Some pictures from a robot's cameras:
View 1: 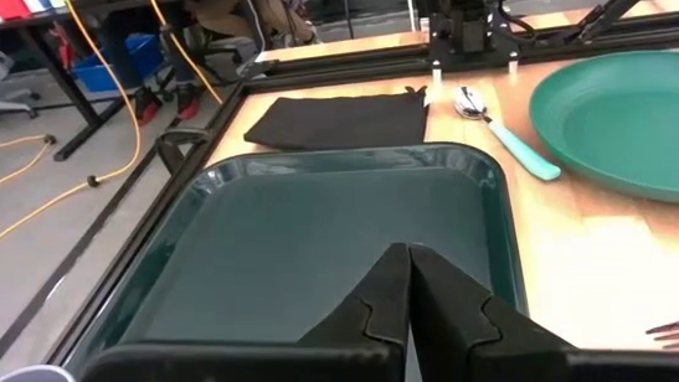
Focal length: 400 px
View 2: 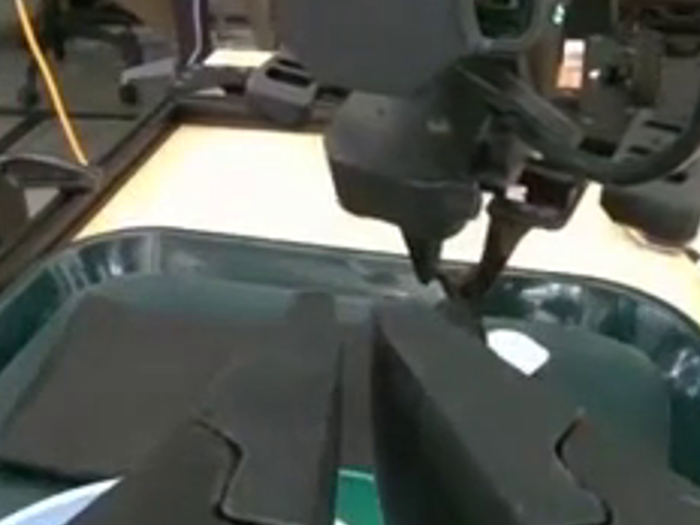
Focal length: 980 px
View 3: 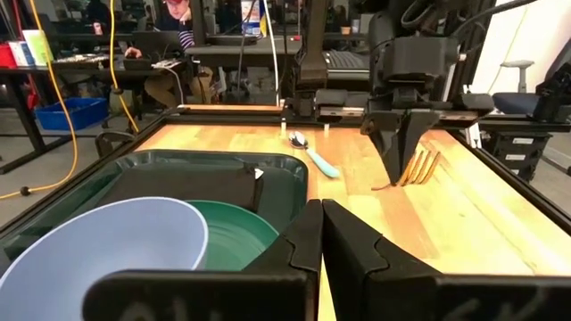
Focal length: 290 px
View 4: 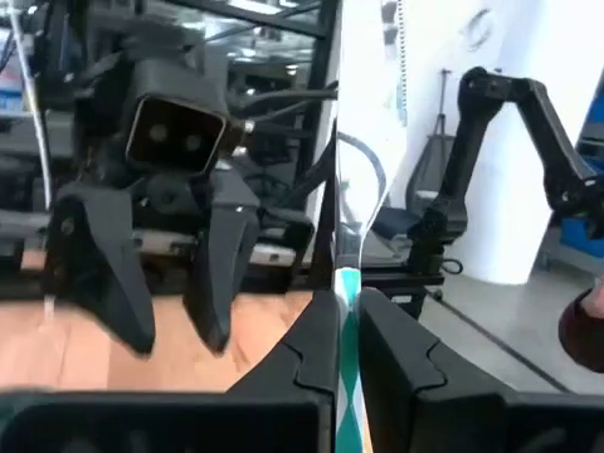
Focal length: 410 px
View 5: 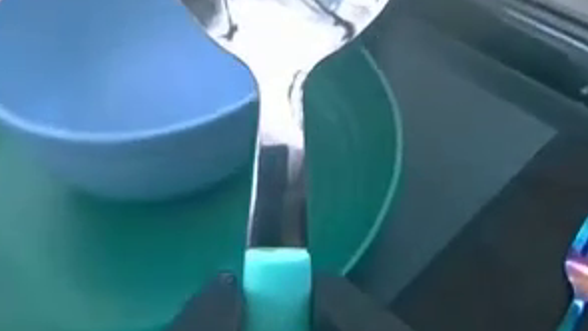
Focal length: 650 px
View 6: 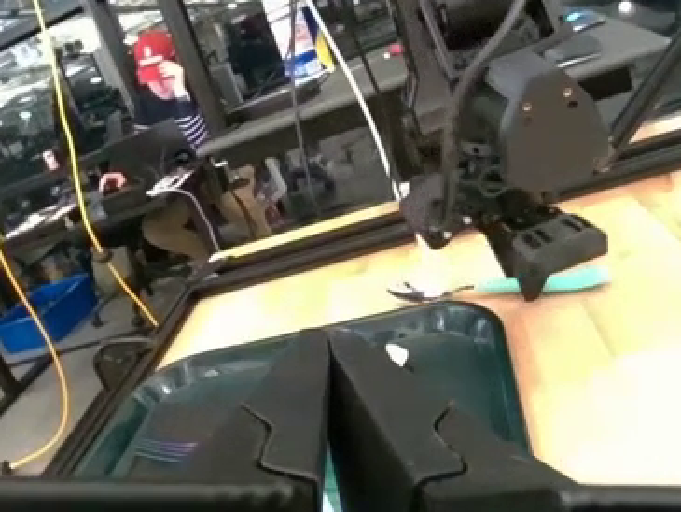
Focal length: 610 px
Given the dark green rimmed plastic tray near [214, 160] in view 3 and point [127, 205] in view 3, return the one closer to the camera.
Point [127, 205] in view 3.

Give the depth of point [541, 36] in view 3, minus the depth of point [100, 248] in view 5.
68 inches.

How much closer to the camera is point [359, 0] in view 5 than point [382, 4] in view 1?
122 inches.

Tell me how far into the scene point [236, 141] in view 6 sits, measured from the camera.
Approx. 44 inches.

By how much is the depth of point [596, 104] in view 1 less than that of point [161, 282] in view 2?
4 inches.

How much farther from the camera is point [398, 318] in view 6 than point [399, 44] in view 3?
11 inches.

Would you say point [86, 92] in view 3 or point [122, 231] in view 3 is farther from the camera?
Point [86, 92] in view 3.

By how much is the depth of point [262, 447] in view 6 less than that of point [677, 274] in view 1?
9 inches.

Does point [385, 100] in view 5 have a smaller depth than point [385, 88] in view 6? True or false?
True.

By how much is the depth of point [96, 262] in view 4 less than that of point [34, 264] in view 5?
4 inches.

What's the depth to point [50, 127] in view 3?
Approx. 114 inches.

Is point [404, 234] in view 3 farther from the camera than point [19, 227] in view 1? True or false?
False.

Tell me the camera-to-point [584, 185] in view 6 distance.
Approx. 28 inches.

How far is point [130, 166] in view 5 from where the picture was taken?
Approx. 9 inches.

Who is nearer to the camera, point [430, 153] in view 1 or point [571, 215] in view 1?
Point [571, 215] in view 1.

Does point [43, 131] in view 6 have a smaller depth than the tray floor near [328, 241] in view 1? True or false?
False.

